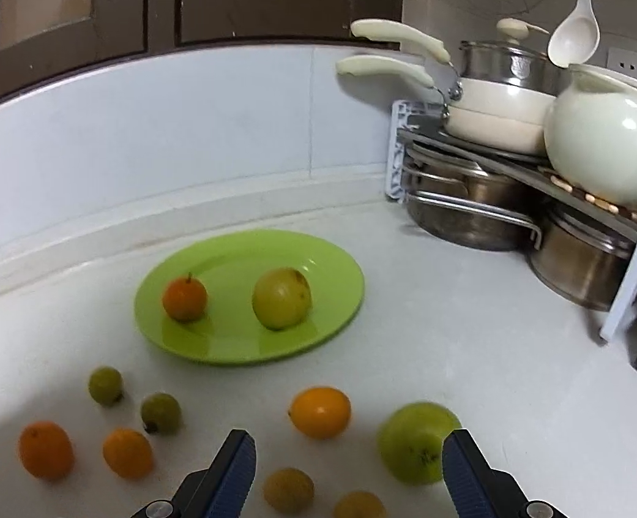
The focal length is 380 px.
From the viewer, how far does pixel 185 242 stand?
19.08 inches

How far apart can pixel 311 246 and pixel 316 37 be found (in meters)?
0.351

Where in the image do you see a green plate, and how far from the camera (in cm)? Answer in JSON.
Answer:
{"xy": [338, 269], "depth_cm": 37.9}

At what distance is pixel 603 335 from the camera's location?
0.280 metres

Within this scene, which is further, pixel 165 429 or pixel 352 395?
pixel 352 395

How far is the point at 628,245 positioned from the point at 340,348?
1.042 feet

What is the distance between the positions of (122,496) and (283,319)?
17.9cm

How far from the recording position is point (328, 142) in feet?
1.781

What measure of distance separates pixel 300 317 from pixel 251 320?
52 mm

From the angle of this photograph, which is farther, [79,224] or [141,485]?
[79,224]

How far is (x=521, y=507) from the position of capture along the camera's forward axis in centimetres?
6.1

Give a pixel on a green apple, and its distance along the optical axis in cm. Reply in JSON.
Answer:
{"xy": [414, 443], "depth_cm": 17.4}

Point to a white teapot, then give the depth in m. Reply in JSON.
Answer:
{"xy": [613, 140], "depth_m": 0.249}

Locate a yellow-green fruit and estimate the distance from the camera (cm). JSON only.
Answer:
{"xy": [281, 297], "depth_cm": 29.1}

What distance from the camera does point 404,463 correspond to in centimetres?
17.3

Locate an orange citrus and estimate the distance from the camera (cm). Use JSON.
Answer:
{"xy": [320, 412], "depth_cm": 21.0}

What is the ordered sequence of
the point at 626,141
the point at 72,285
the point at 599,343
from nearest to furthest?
the point at 626,141, the point at 599,343, the point at 72,285

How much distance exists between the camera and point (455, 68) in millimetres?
448

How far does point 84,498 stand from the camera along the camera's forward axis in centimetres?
17.0

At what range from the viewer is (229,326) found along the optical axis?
31.8 centimetres

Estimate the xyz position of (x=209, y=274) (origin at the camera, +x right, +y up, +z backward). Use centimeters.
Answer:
(-11.7, -1.4, -39.4)

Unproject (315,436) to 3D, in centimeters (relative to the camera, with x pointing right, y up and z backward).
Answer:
(-0.3, -10.8, -21.2)
